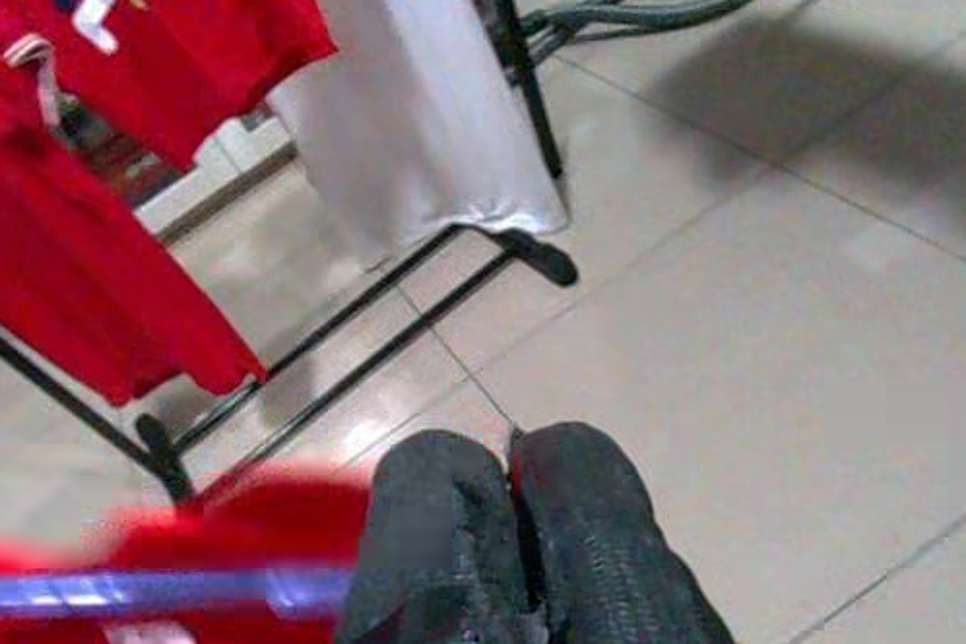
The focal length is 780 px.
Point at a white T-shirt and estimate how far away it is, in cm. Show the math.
Location: (410, 130)
Endpoints: (297, 148), (494, 57)
Apparent span = √((494 - 297)² + (148 - 57)²) = 217 px
True span ≈ 28.6 cm
Depth = focal length · true span / apparent span = 780 · 28.6 / 217 = 102.8 cm
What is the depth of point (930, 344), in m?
0.81
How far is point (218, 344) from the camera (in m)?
0.94
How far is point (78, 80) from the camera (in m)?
0.87
